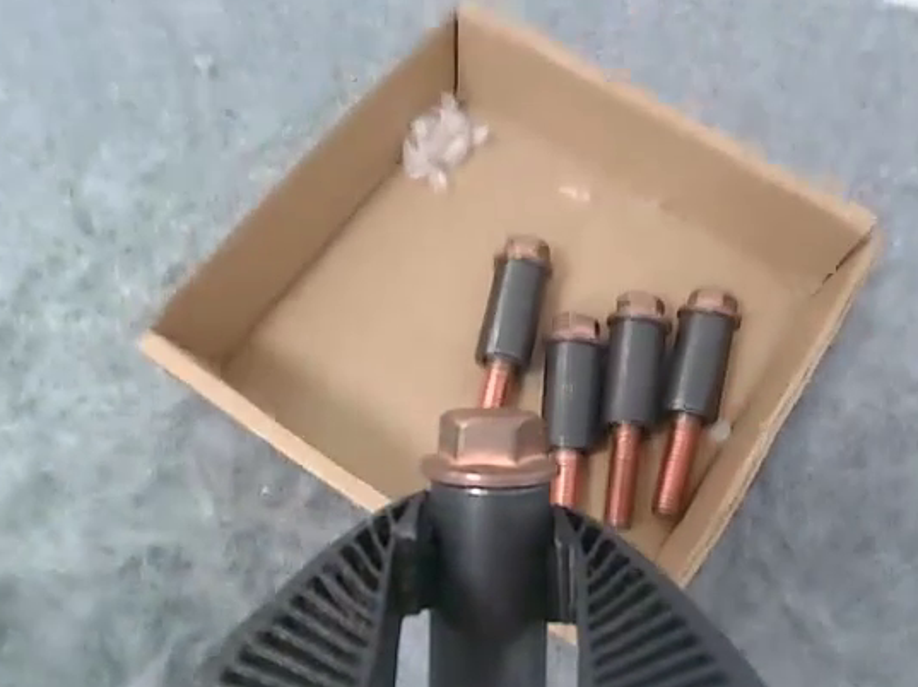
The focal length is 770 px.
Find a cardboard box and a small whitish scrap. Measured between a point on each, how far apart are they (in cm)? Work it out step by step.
Cardboard box: at (325, 327), depth ≈ 26.5 cm
Small whitish scrap: at (443, 135), depth ≈ 28.6 cm
Offset in the image plane ≈ 8.2 cm
Depth offset = 28.6 − 26.5 = 2.1 cm
Straight-line distance = √(offset in the image plane² + depth offset²) = √(8.2² + 2.1²) = 8.5 cm
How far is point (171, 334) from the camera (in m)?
0.232
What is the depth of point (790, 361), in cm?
23.5
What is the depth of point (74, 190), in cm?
28.3
